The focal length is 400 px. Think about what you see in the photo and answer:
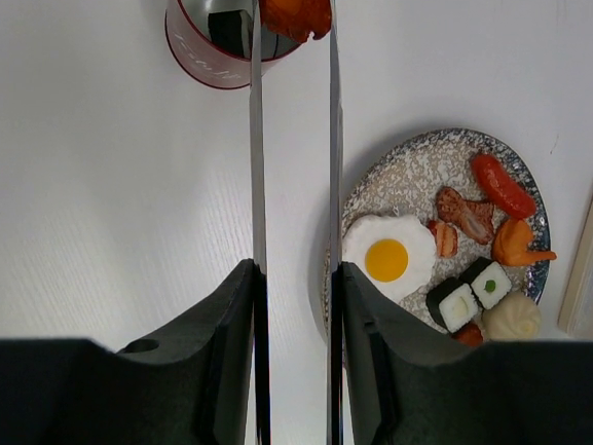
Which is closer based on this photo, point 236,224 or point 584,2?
point 236,224

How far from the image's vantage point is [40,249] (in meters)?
0.29

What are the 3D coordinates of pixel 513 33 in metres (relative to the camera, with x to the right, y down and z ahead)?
(0.222, -0.193, 0.398)

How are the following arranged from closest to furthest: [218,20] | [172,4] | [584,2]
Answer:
[172,4] → [218,20] → [584,2]

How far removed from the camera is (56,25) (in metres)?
0.27

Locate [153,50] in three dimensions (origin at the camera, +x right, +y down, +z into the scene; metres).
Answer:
(-0.105, -0.127, 0.295)

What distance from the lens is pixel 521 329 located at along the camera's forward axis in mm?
396

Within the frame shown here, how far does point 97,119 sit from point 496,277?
1.264 ft

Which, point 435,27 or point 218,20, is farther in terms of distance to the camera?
point 435,27

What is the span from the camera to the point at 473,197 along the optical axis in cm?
40.1

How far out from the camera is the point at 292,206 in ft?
1.14

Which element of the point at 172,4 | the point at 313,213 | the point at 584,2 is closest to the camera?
the point at 172,4

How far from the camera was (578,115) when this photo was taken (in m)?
0.44

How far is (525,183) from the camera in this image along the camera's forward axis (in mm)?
408

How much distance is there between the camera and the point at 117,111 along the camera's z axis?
11.55 inches

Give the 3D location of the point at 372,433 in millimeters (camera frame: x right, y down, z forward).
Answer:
(16, 45, 85)

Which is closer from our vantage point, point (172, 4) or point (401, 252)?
point (172, 4)

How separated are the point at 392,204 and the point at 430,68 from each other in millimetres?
134

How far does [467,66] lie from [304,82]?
172 millimetres

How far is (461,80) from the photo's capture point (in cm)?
38.5

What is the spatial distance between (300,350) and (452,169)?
0.23 m

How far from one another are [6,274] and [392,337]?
0.30 meters

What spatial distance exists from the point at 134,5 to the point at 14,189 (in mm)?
155
